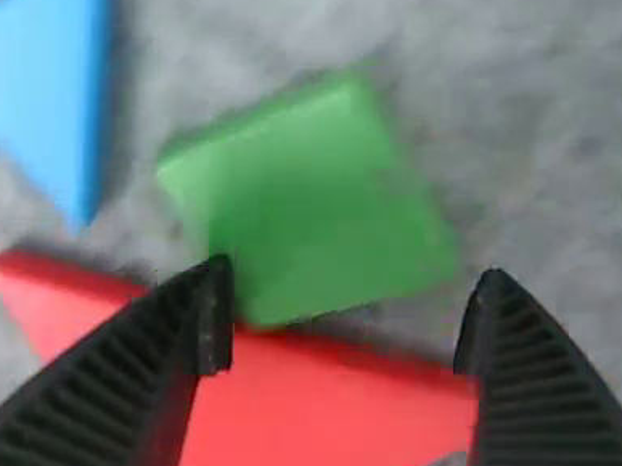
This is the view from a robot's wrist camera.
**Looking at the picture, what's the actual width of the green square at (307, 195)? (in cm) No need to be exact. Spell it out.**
three centimetres

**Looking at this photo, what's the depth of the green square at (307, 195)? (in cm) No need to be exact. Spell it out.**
eleven centimetres

